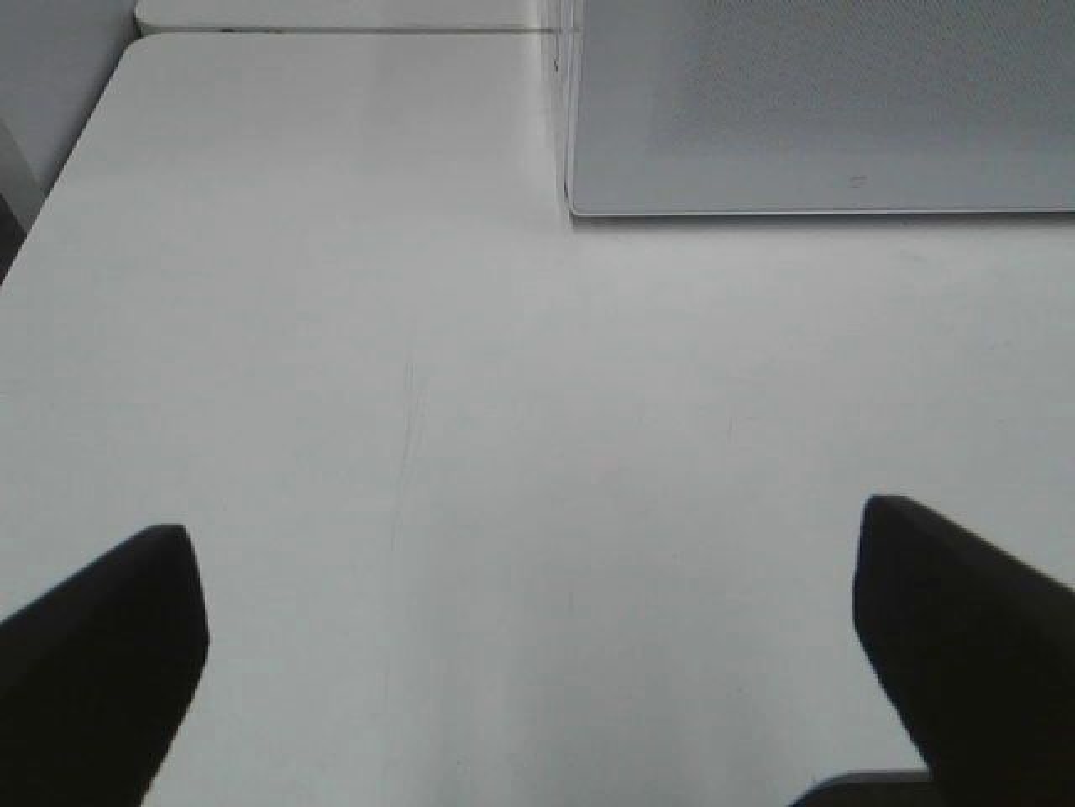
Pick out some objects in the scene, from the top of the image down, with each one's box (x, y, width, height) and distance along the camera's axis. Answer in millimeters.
- gray metal panel: [568, 0, 507, 215]; 472 mm
- gray metal panel: [0, 0, 136, 192]; 581 mm

